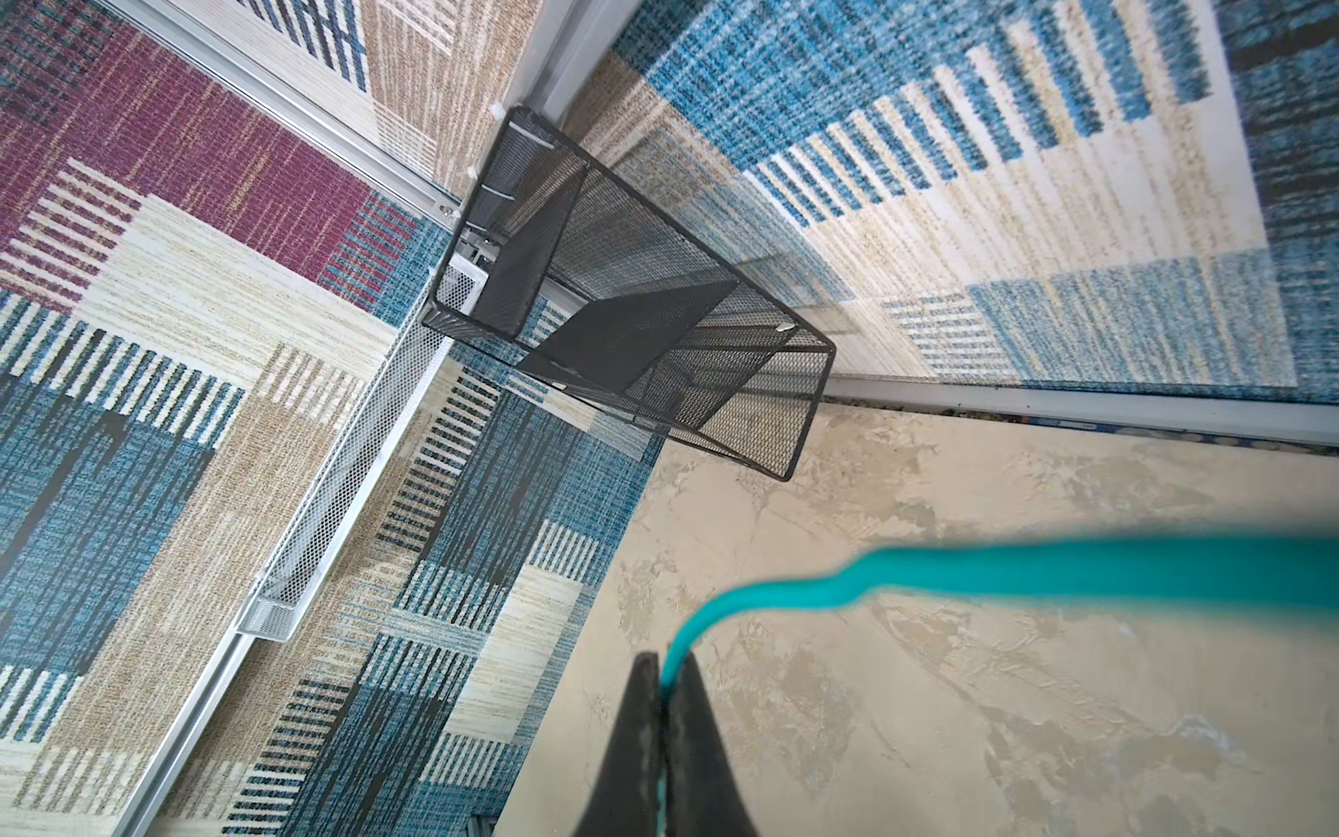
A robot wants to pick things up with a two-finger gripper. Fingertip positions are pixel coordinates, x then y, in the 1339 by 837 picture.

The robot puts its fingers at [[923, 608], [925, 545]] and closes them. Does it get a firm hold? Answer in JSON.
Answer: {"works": true}

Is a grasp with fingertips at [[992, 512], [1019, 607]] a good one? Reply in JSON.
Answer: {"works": false, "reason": "off_balance"}

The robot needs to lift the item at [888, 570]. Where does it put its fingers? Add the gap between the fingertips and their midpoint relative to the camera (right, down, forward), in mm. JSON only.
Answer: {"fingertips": [[852, 631], [907, 540]], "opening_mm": 80, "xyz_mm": [172, 129, 373]}

